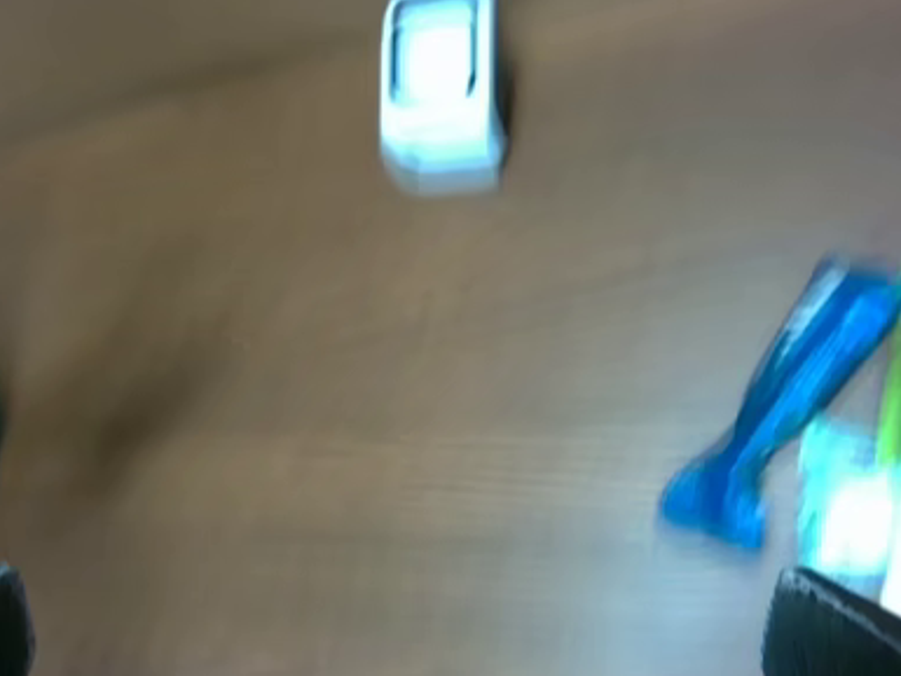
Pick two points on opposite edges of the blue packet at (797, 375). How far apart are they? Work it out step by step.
True span: about 18.3 cm
Edges: (704, 531), (861, 270)
Span in pixels = sqrt((861 - 704)^2 + (531 - 270)^2) = 305 px
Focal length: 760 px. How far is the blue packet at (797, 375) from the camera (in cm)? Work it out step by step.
Depth = focal length * true span / span in pixels = 760 * 18.3 / 305 = 45.6 cm
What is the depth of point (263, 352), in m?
0.652
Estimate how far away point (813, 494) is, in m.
0.428
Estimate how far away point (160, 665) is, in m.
0.590
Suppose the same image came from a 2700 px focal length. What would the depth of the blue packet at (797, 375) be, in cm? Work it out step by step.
Depth = focal length * true span / span in pixels = 2700 * 18.3 / 305 = 162.0 cm
